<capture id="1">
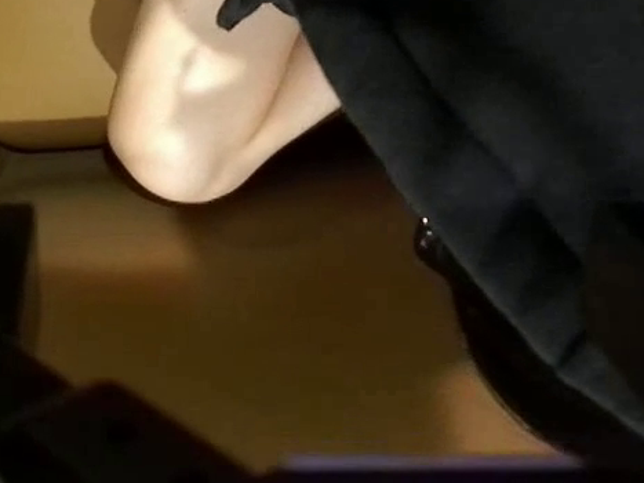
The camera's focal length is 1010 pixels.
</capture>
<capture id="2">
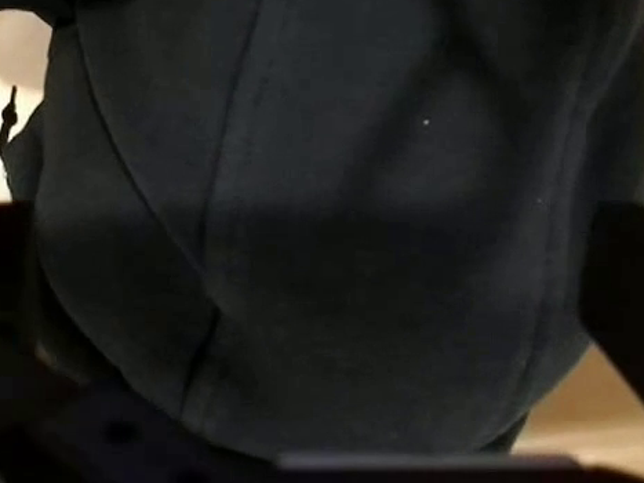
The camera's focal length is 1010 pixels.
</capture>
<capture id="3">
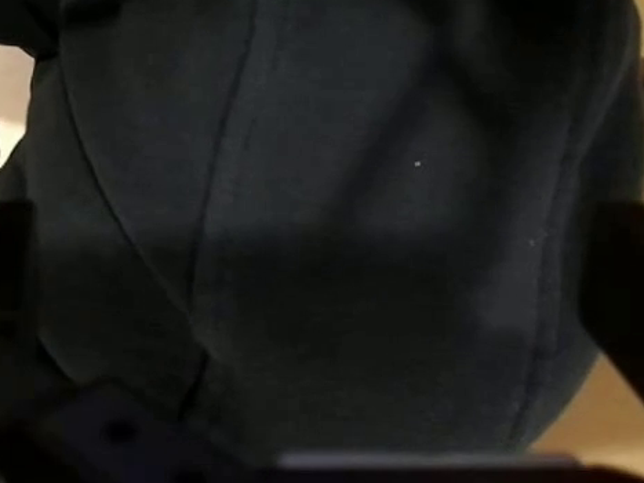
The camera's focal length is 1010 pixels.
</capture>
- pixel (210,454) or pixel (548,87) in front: Pixel (210,454)
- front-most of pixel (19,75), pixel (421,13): Pixel (421,13)
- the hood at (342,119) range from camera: 27.5 cm
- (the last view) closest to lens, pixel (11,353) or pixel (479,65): Pixel (11,353)
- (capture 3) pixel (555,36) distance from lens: 28.4 cm
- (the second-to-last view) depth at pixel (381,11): 28.0 cm
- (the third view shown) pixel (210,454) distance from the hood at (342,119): 19.2 cm
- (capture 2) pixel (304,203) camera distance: 28.0 cm
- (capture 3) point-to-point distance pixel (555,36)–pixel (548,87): 1.4 cm
